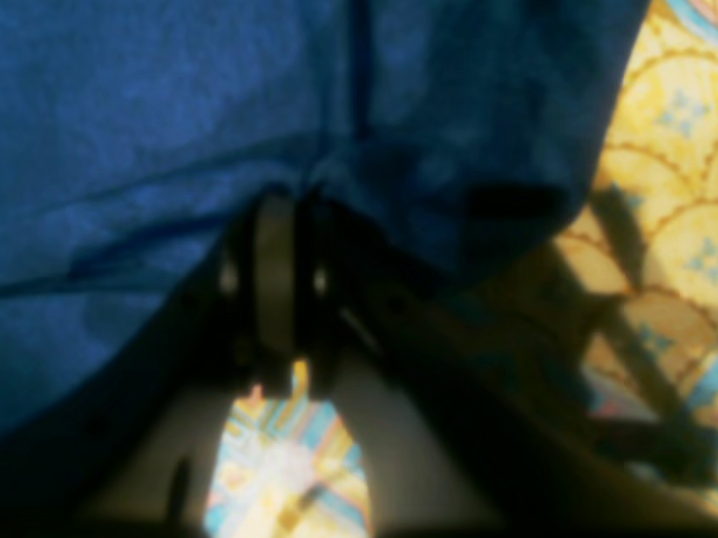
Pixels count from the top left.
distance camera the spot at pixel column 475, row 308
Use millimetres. approximately 147mm
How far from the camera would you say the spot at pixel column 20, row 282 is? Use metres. approximately 0.152m
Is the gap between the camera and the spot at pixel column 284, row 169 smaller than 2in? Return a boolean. false
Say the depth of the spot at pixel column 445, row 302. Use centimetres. approximately 14.2cm
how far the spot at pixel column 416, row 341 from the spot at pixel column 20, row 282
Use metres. approximately 0.148m
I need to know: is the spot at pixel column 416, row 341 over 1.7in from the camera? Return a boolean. true
